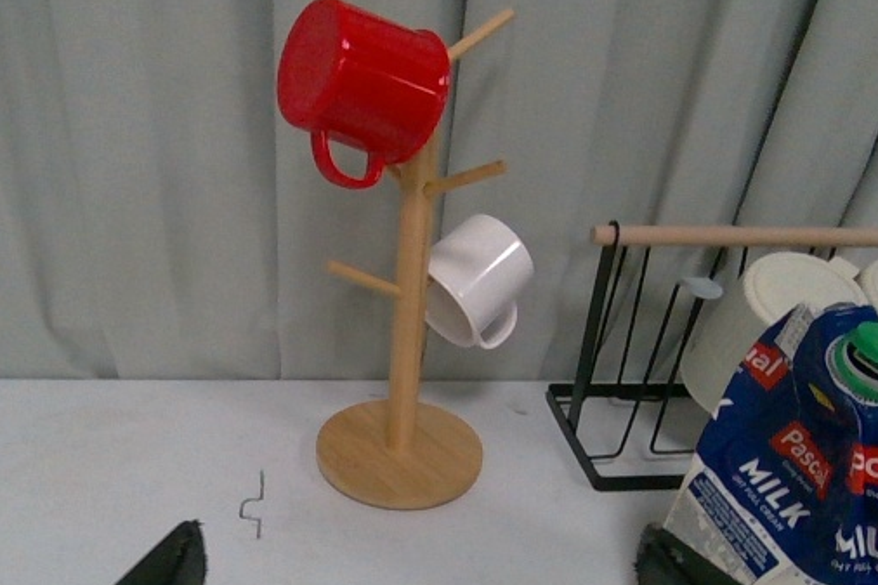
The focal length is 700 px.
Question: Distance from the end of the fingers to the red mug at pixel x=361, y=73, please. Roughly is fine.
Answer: 298 mm

